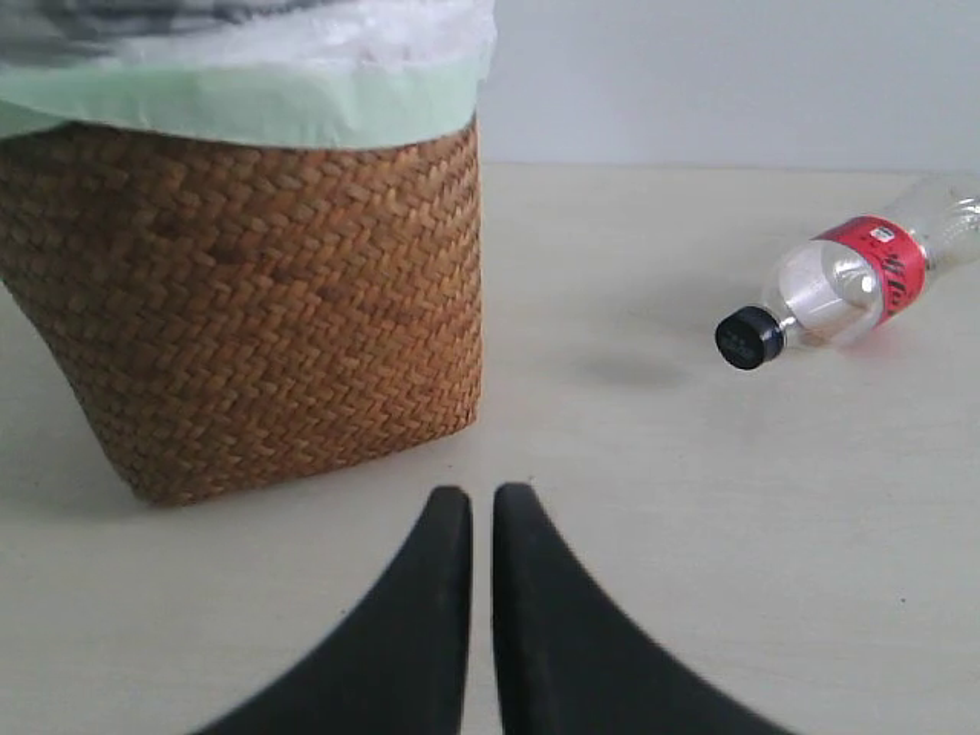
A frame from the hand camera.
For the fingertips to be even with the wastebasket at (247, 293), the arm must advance 6.1 inches.
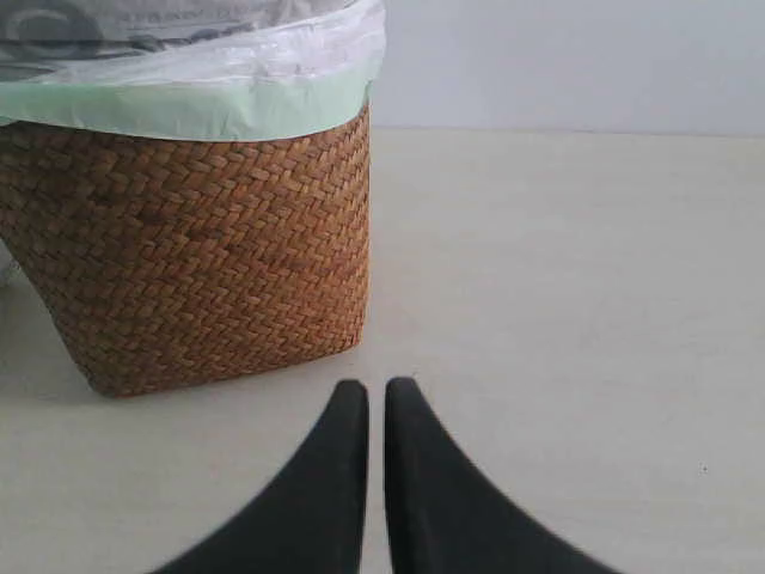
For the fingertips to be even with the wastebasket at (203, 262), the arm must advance 6.4 inches.
